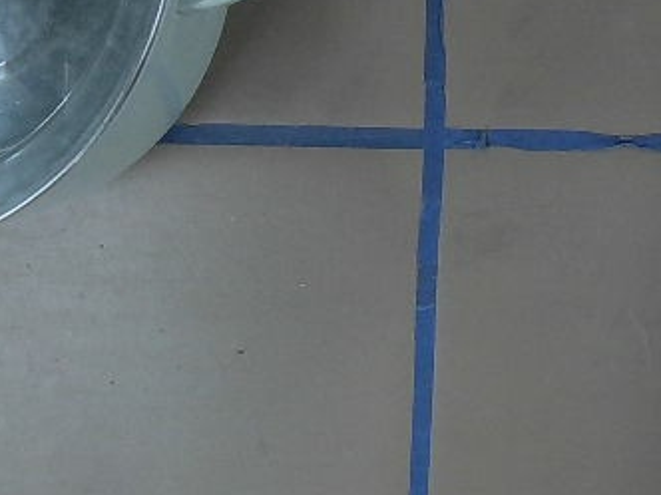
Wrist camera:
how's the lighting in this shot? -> it's fairly dim and a bit flat, but you can still see things fine.
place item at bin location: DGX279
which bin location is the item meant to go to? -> DGX279
When you look at this photo, can you tell me which of the two, the spot at 397,480 or the pot at 168,76, is positioned farther away from the camera that took it? -> the spot at 397,480
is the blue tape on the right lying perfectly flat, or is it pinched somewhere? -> pinched and twisted
What's the depth of the spot at 241,40 in this frame, in millimetres? -> 436mm
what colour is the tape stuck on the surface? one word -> blue
